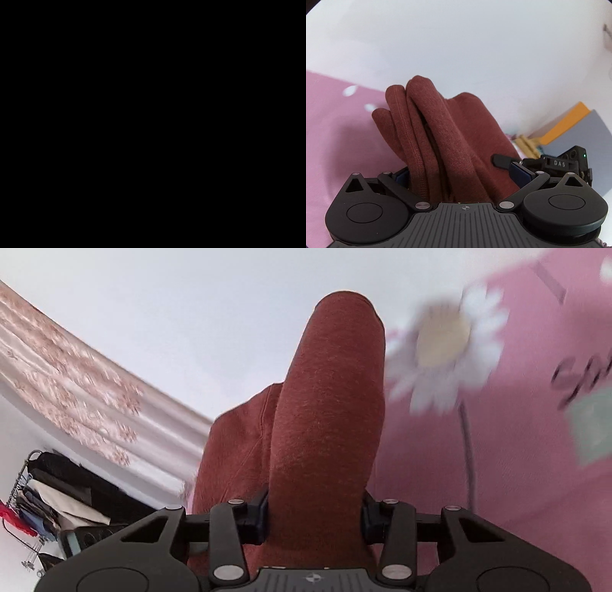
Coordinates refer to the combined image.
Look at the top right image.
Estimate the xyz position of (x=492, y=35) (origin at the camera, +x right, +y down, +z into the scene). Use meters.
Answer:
(0.075, -0.263, 0.324)

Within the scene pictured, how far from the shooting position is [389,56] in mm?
259

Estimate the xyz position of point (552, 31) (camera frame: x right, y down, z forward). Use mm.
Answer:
(332, -375, 363)

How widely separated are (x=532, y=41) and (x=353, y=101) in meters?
0.55

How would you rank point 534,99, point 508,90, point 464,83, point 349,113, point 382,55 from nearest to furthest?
point 349,113
point 382,55
point 464,83
point 508,90
point 534,99

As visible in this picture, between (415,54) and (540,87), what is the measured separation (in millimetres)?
601

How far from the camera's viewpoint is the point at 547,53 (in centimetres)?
44.9

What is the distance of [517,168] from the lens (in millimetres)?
123

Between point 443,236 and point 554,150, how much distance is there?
1.06 metres

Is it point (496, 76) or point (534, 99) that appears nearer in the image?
point (496, 76)

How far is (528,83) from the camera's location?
557mm

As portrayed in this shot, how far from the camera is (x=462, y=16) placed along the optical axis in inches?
10.14

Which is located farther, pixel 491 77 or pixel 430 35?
pixel 491 77

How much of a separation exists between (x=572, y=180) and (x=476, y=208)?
0.07 metres

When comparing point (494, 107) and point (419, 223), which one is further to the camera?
point (494, 107)

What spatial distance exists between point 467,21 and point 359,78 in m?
0.29

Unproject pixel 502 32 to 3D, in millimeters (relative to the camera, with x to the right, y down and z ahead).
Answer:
(108, -279, 328)

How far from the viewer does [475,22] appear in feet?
0.92

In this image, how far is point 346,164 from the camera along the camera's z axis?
0.15 metres

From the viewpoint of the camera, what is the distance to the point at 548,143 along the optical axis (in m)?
0.92

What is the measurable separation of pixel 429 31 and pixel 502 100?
0.41 metres

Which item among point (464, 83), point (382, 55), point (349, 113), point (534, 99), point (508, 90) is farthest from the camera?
point (534, 99)

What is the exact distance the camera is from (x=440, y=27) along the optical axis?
26.1 cm
